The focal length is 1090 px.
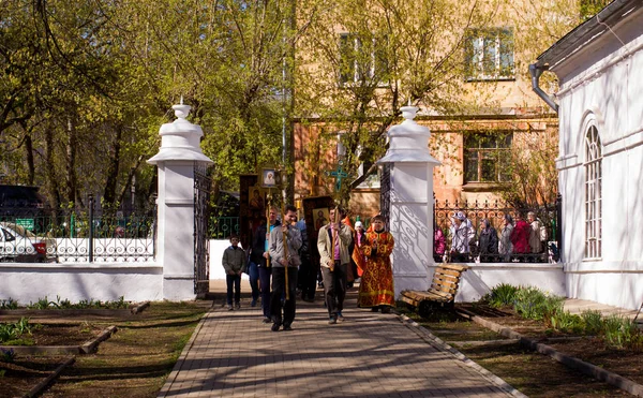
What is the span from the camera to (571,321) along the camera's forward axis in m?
14.7

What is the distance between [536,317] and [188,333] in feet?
16.8

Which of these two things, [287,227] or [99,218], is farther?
[99,218]

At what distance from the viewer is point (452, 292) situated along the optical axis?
17453 mm

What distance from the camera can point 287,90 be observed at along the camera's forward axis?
30203mm

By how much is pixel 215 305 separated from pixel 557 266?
6.58m

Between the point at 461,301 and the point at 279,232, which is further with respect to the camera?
the point at 461,301

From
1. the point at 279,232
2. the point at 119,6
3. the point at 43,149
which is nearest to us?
the point at 279,232

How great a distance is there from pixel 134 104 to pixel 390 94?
7272 millimetres

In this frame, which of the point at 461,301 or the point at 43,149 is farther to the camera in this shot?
the point at 43,149

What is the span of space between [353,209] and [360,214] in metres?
0.43

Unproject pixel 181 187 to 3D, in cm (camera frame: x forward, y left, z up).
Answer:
(2108, 271, 23)

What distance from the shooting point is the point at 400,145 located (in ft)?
69.2

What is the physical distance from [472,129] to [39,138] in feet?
60.0

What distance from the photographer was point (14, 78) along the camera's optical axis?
1021 inches

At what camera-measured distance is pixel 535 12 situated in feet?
108

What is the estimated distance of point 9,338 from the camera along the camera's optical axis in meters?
13.5

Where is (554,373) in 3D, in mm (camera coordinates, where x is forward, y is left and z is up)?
(11445, -2454, -1839)

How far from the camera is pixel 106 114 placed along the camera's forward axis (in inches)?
1145

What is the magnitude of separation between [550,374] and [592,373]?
47cm

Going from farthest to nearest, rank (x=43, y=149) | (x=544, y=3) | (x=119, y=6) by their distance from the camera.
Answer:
(x=43, y=149) → (x=544, y=3) → (x=119, y=6)

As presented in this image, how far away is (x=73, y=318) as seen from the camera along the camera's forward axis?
1791 cm

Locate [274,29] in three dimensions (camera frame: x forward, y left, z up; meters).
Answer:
(29.19, 1.25, 4.55)
